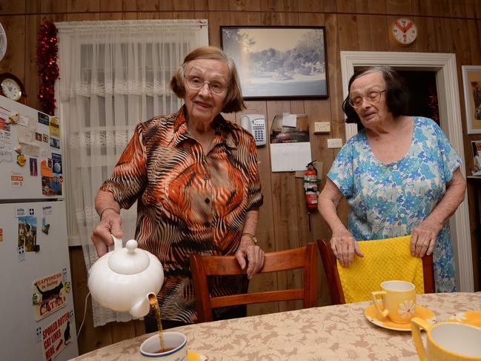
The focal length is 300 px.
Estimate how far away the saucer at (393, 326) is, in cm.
66.0
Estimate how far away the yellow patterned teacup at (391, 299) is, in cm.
63.5
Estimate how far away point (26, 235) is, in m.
1.664
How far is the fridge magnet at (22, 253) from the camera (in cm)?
160.9
